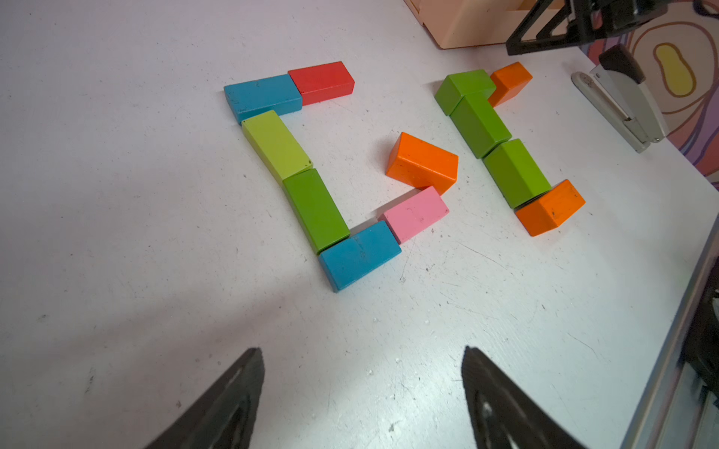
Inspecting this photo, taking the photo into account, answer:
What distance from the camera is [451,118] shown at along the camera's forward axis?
0.297m

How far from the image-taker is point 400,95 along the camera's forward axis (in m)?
0.291

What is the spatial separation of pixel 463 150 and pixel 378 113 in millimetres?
104

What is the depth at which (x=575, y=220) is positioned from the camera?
292 mm

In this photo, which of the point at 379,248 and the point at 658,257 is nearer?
the point at 379,248

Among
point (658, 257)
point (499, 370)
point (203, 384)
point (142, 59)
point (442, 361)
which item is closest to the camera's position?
point (499, 370)

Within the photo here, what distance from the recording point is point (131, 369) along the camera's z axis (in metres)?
0.144

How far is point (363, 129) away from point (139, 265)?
20.9 cm

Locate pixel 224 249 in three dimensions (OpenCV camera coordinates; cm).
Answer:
(-9.8, 1.9, 18.0)

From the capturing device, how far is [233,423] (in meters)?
0.079

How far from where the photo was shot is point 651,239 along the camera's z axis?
1.035ft

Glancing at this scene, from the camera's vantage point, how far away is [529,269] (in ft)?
0.812

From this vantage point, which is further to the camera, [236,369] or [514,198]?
[514,198]

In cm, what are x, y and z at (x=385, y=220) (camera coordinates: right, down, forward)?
(2.1, 0.0, 21.0)

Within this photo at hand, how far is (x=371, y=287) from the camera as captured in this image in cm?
19.9

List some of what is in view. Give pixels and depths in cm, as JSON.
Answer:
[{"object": "tilted orange block", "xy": [422, 163], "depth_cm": 22.3}, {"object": "blue corner block", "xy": [360, 254], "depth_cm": 19.0}, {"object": "stapler", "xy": [622, 104], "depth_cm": 38.1}]

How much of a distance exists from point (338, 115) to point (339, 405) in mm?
232
